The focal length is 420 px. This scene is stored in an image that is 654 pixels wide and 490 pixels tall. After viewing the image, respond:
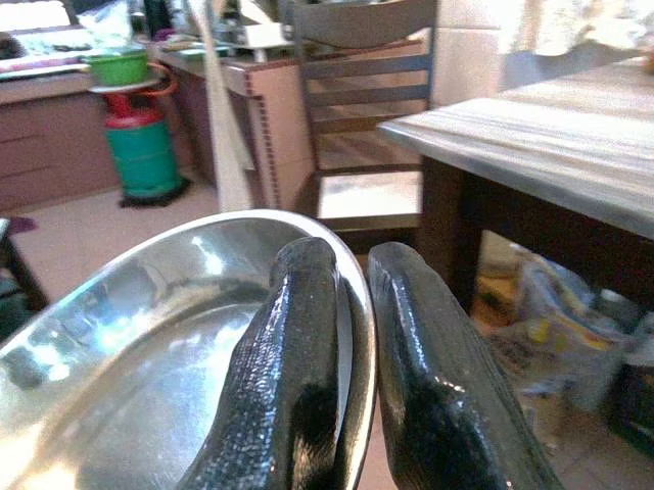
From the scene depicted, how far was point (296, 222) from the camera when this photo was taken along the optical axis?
146mm

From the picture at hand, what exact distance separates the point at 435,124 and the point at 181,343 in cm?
40.4

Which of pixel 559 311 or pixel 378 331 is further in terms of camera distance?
pixel 559 311

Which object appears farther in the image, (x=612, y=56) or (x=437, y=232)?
(x=612, y=56)

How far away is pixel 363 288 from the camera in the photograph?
9.4cm

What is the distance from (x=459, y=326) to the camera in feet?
0.219

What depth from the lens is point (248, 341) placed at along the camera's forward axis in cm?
6.6

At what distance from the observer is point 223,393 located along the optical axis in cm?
6.0

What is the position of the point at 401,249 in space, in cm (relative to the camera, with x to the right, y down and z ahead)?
(1.6, 0.3, 9.2)

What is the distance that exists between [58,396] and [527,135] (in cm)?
43.4

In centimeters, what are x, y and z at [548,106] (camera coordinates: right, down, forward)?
(26.9, -16.1, 50.6)

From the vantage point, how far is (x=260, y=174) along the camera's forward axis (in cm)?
130.7

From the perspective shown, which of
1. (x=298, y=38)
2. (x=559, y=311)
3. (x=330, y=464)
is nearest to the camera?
(x=330, y=464)

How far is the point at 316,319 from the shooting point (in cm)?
6.8

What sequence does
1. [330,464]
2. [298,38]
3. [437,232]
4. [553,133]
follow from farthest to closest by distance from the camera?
1. [298,38]
2. [437,232]
3. [553,133]
4. [330,464]

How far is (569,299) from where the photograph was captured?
796 mm

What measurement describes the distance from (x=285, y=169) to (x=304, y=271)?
1.173 meters

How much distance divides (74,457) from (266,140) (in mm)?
1083

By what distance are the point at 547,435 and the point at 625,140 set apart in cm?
70.4

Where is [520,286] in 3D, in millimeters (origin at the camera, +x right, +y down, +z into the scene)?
(407, 102, 876)

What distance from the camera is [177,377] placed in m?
0.161

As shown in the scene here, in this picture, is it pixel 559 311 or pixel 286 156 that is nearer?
pixel 559 311

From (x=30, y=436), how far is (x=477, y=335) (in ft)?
0.572
